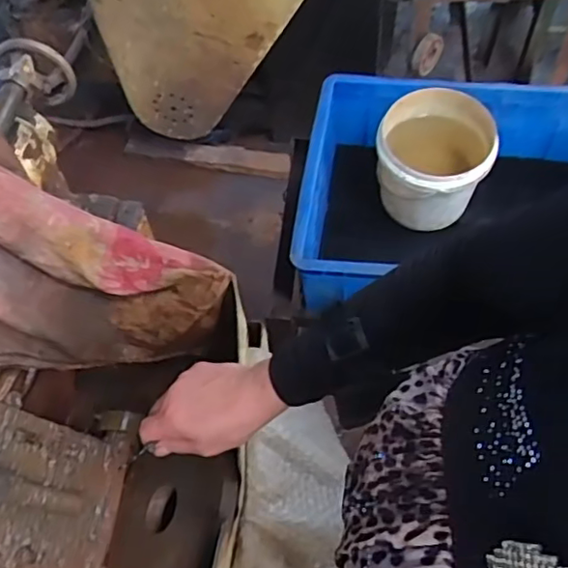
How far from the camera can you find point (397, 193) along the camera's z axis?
869mm

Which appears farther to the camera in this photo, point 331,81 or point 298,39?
point 298,39

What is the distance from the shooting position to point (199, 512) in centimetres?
59.3

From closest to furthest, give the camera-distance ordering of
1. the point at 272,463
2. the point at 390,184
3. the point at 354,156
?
1. the point at 272,463
2. the point at 390,184
3. the point at 354,156

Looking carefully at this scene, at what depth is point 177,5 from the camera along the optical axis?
132.5 centimetres

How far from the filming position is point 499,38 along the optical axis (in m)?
2.150

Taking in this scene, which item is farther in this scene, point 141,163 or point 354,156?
point 141,163

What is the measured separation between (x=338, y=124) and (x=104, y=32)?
727 millimetres

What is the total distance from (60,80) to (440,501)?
82.5cm

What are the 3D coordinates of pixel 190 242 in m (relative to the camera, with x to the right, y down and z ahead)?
(-0.273, -0.120, 1.767)

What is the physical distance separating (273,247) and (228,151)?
0.332 meters

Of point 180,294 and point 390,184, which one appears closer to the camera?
point 180,294

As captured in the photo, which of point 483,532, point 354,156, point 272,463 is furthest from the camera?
point 354,156

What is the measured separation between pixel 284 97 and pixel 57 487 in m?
1.408

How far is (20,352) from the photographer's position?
1.960 feet

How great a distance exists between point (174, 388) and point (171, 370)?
9.89 inches

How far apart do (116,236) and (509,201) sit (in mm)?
629

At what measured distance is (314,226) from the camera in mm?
841

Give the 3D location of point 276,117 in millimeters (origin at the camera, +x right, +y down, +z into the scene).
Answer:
(-22, -512, 1852)

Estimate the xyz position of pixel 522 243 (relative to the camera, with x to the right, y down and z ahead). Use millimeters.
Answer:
(185, -31, 468)

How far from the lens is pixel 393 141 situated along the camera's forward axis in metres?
0.911

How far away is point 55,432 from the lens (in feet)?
2.063

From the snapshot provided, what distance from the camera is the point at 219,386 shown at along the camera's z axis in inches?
20.97
